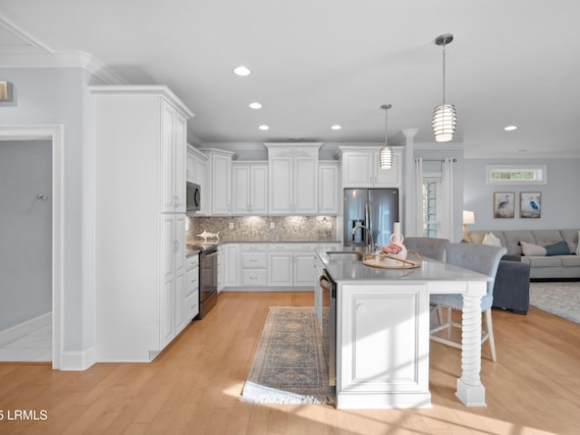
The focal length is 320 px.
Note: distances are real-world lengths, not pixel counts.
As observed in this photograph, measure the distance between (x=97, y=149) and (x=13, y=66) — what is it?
3.07ft

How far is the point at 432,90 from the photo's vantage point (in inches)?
137

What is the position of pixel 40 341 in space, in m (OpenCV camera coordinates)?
(-2.57, 1.28, 3.33)

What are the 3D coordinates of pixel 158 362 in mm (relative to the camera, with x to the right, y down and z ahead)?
(-1182, 1301, 2892)

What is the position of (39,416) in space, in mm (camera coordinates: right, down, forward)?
(-1646, 1305, 2119)

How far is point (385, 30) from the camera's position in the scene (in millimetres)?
2348

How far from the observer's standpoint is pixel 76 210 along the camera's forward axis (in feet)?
9.08

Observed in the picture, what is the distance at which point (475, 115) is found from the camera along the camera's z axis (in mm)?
4394

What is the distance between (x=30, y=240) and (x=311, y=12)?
3.77m

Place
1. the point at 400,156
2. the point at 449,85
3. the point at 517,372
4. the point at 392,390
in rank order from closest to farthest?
the point at 392,390
the point at 517,372
the point at 449,85
the point at 400,156

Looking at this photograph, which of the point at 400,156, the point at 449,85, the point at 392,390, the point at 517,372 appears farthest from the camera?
the point at 400,156

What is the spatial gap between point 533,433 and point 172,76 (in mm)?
3963

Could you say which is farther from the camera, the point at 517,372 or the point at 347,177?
the point at 347,177

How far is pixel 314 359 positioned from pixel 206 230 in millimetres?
3742

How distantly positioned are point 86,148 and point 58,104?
1.43ft

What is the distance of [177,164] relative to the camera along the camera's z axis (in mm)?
3289

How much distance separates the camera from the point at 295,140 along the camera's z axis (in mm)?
5828

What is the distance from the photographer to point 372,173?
17.4 ft

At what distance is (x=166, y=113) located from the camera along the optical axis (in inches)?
118

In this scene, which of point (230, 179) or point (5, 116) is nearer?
point (5, 116)

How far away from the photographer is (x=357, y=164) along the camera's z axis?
210 inches

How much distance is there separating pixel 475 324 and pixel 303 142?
4.25 m

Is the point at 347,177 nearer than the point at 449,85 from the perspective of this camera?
No
